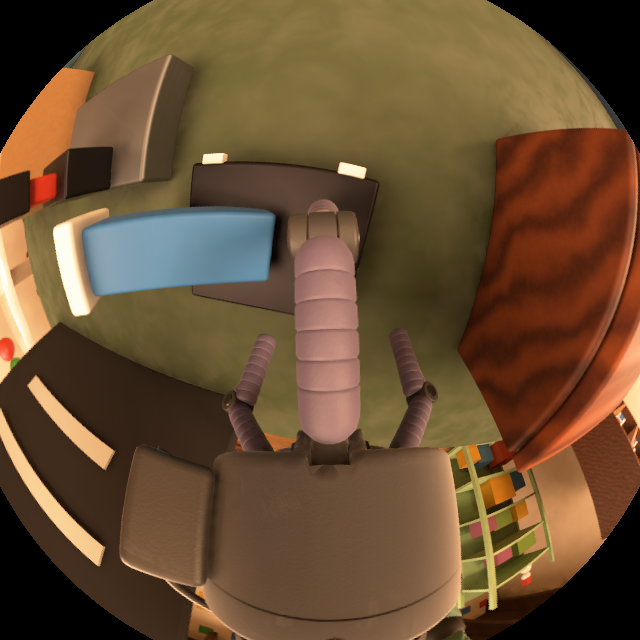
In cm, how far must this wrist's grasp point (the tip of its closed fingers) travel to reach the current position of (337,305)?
9.1

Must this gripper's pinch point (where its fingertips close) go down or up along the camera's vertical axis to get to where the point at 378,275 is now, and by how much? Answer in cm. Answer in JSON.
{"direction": "up", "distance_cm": 2.8}

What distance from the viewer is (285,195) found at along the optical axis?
11.0 centimetres

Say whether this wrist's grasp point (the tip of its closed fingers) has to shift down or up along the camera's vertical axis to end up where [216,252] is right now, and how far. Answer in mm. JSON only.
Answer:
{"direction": "up", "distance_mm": 26}

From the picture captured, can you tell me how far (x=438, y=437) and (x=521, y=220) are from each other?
0.364 metres

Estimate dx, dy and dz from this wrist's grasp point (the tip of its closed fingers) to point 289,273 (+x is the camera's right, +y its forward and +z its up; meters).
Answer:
(-0.024, 0.004, 0.021)

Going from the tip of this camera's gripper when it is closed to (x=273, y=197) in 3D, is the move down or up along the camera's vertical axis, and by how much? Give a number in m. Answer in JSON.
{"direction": "up", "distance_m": 0.062}

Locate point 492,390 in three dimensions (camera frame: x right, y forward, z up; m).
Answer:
(0.144, 0.135, -0.059)

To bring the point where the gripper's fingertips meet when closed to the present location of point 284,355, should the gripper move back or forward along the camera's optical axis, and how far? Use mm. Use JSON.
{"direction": "forward", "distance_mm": 94}

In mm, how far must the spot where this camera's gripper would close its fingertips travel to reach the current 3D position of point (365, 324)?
77

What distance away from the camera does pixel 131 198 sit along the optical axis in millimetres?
139

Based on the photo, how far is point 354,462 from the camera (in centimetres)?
3.6

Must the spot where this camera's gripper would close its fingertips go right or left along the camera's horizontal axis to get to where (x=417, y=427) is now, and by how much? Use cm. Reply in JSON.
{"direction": "right", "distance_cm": 4.3}

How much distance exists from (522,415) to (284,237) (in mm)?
202

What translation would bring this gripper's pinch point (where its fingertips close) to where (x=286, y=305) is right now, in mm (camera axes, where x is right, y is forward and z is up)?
(-28, 16, 1)

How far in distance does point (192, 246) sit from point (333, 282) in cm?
8.8

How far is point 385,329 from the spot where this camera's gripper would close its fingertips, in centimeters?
9.1

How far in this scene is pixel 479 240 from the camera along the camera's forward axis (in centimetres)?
14.5

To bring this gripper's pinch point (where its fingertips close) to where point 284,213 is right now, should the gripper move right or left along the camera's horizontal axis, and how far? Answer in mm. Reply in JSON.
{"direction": "left", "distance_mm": 26}

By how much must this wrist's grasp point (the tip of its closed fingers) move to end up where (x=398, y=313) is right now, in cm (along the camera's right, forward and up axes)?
(6.7, 5.8, -0.3)
